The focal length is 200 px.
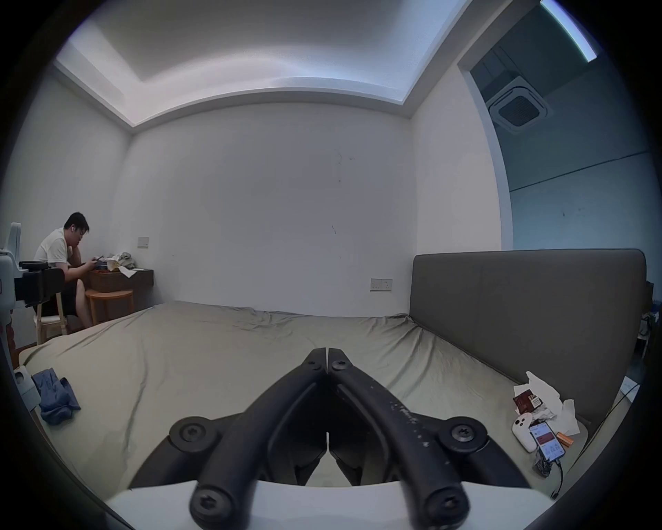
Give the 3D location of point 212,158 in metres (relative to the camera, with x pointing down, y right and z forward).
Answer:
(-0.917, -1.018, 1.313)

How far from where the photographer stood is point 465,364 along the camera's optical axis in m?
0.654

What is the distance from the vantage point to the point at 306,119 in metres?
1.387

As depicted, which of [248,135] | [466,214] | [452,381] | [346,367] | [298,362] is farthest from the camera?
[248,135]

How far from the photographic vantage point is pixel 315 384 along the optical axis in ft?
0.238

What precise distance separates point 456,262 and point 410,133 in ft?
4.377

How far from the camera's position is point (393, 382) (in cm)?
59.5

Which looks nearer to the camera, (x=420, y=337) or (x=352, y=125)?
(x=420, y=337)

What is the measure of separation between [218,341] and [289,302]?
65.9 cm

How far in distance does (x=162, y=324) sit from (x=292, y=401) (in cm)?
124.2

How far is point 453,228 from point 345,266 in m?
0.789

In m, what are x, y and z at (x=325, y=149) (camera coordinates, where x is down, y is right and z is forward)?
(-0.933, -0.048, 1.410)

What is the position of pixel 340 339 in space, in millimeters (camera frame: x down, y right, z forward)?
(394, 52, 1004)

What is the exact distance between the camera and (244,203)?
4.458 feet

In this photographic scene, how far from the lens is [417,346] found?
2.944 ft

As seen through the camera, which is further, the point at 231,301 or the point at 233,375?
the point at 231,301

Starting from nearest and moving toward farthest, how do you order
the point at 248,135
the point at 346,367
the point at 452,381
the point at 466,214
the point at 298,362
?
the point at 346,367
the point at 452,381
the point at 298,362
the point at 466,214
the point at 248,135

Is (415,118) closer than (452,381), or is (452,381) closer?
(452,381)

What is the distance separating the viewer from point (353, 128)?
4.682 ft

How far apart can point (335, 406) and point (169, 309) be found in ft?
5.121

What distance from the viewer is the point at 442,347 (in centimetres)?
85.5

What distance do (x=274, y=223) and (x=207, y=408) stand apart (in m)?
1.239

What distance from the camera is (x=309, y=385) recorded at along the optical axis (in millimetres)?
71
